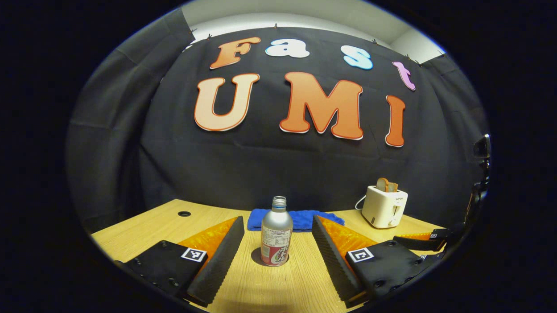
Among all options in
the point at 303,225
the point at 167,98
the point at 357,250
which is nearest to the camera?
the point at 357,250

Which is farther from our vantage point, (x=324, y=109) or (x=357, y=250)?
(x=324, y=109)

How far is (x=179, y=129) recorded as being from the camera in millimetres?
533

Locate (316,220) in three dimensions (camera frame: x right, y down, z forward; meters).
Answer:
(0.041, 0.075, 0.132)

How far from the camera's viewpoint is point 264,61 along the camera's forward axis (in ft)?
1.765

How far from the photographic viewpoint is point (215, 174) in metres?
0.546

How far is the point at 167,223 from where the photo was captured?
33.5 cm

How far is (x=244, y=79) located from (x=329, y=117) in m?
0.413

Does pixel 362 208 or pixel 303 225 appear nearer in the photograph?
pixel 303 225

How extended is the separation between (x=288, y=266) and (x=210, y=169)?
1.614ft

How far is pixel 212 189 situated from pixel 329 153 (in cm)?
52.4

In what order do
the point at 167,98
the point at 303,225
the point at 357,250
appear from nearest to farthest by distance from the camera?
the point at 357,250 < the point at 303,225 < the point at 167,98

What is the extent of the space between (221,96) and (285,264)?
70.0 centimetres

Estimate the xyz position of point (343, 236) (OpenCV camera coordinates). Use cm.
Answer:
(5.6, 7.8, 9.5)

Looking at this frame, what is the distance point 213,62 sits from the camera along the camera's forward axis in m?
0.544

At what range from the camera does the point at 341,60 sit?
556 mm

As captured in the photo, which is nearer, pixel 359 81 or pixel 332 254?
pixel 332 254

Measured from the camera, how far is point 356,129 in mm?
562

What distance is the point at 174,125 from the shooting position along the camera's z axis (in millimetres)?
531

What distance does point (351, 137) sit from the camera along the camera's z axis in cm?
56.3

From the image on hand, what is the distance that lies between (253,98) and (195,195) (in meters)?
0.542

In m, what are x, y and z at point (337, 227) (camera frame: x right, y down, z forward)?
(0.058, 0.077, 0.114)

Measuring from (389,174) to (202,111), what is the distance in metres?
0.978
